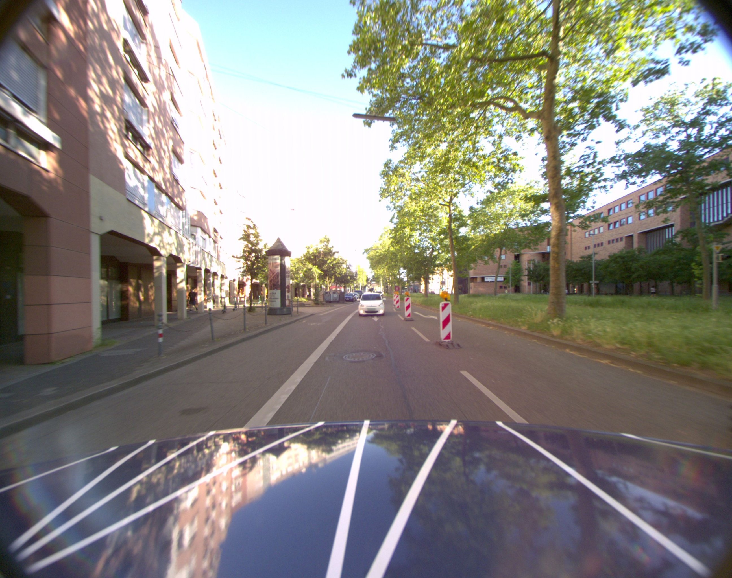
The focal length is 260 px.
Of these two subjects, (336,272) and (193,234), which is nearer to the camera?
(193,234)

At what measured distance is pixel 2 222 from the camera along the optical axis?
512 centimetres

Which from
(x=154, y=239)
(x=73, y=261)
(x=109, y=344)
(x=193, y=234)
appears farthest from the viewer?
(x=193, y=234)

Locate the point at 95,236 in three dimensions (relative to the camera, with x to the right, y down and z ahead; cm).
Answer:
(-744, -151, 703)

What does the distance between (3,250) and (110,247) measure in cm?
253

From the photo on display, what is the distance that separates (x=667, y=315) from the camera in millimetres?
11987

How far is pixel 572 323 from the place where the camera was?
8098mm

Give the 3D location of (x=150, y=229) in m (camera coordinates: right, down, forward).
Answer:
(-8.76, -2.52, 10.41)

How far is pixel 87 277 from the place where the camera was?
21.8 ft

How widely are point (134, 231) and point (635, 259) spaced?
43516 mm

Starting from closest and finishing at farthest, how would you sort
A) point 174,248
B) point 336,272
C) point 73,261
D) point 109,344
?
point 73,261 < point 109,344 < point 174,248 < point 336,272

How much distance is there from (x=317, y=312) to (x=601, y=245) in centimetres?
7207

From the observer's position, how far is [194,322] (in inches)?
546

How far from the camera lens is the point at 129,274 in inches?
539

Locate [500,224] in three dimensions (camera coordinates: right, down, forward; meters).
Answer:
(19.07, -9.63, 36.91)

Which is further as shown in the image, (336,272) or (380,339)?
(336,272)

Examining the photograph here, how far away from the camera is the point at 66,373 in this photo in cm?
530

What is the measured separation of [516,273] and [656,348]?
240 feet

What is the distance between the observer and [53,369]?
5.42 metres

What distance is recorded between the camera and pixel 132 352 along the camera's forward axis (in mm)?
7146

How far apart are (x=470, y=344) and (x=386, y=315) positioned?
383 inches

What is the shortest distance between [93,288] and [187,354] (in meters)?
3.08

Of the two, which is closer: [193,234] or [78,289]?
[78,289]
